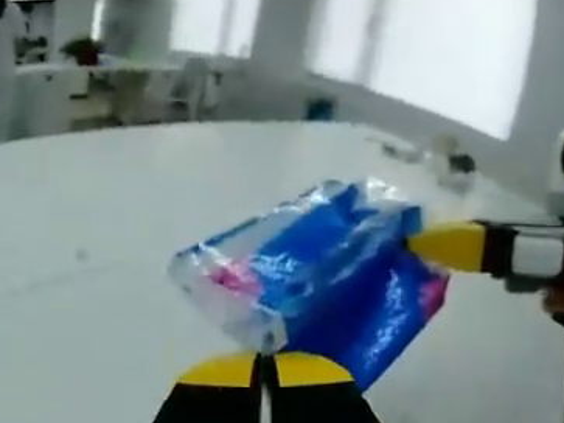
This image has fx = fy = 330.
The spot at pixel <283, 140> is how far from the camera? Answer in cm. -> 104.9 centimeters
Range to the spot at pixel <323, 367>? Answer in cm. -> 9.8 centimeters
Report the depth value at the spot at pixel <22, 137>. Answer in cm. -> 205.7 centimeters
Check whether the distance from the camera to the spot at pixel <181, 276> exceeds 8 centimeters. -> yes
